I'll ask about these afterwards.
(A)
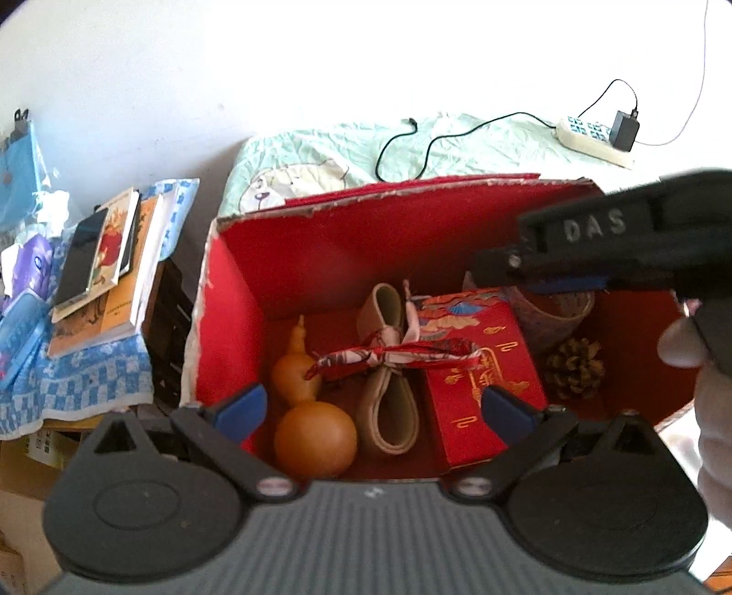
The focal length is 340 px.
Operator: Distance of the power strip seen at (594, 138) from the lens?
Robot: 47.0 cm
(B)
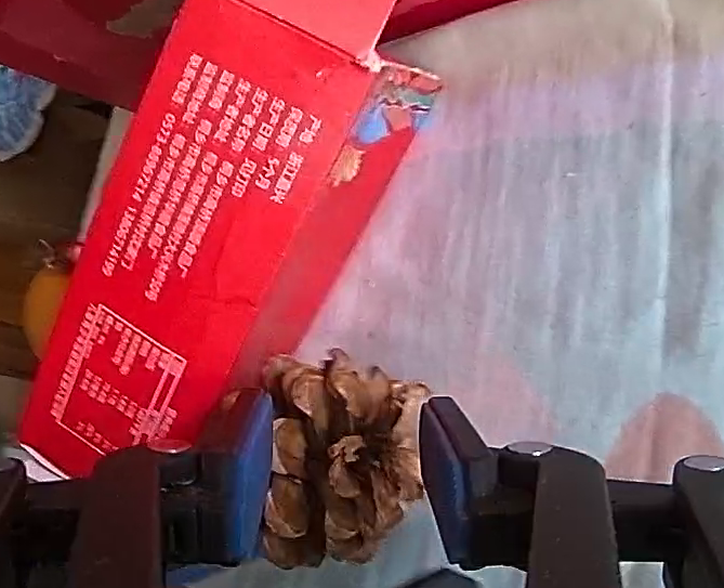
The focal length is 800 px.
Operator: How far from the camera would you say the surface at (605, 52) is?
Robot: 18.6 cm
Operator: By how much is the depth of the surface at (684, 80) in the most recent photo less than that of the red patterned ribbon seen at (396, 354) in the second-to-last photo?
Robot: 6.6 cm
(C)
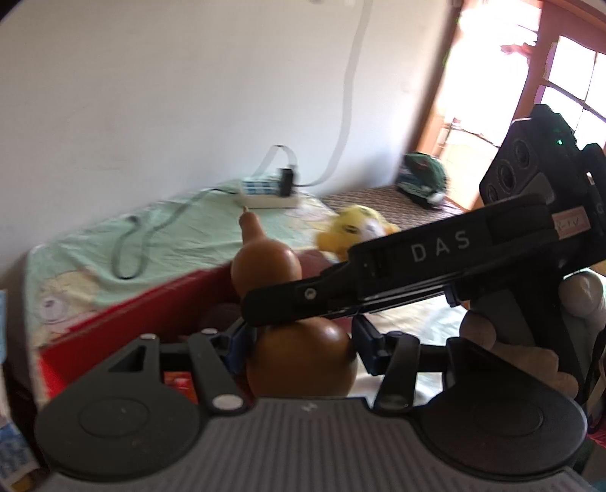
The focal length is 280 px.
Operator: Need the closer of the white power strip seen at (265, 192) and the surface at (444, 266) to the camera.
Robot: the surface at (444, 266)
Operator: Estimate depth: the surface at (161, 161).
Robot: 58.5 cm
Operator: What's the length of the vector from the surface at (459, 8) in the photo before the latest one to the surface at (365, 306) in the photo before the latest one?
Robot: 9.2 cm
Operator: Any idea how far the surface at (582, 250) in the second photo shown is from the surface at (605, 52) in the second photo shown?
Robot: 5.0 cm
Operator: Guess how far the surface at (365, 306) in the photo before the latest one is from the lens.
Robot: 24.1 cm
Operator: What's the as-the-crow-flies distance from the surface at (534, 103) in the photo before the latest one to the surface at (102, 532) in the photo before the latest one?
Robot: 16.3 cm
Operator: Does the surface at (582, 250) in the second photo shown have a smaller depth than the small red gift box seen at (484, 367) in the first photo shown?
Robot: yep
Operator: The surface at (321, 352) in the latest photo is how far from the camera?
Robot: 11.3 cm
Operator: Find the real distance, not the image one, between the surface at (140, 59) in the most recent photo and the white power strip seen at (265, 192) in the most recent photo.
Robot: 50.3 cm
